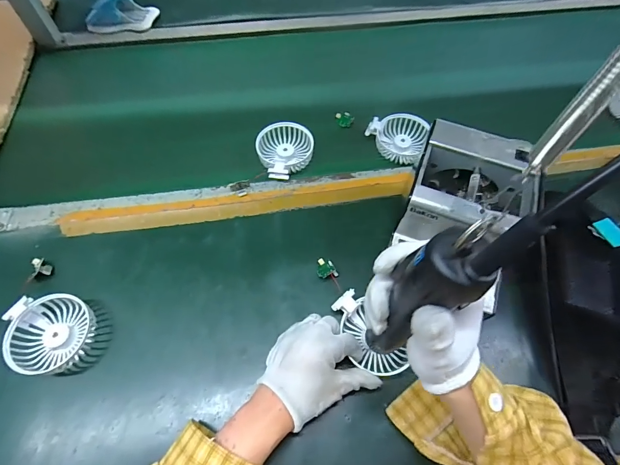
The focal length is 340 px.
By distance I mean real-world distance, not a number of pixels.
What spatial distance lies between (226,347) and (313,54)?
0.652 metres

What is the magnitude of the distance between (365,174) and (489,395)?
35.3cm

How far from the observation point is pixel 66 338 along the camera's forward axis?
41.1 cm

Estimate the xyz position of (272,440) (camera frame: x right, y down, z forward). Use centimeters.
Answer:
(-3.5, 19.5, 32.3)

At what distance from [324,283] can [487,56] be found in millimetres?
543

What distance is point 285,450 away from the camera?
0.366m

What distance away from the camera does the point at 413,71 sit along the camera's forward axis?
0.709 m

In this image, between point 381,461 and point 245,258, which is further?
point 245,258

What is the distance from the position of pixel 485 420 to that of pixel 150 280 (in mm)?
404

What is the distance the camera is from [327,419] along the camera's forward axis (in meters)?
0.383

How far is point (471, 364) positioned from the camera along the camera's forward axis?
0.251 meters

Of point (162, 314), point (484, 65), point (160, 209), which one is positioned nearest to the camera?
point (162, 314)

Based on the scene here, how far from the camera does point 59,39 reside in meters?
0.681

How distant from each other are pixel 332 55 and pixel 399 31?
15.1cm

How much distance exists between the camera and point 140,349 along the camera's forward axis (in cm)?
42.1

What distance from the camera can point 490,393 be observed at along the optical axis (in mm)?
260

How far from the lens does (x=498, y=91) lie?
2.089 ft

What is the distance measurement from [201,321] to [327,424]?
0.194 m

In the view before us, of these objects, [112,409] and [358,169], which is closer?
[112,409]

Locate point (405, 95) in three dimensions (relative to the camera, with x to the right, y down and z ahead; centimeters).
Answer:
(20.4, -29.3, 73.5)

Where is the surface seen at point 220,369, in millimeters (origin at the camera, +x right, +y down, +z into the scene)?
(-106, 162, 406)

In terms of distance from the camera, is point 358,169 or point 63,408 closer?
point 63,408

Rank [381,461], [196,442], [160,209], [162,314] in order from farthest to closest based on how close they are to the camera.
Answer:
[160,209]
[162,314]
[381,461]
[196,442]
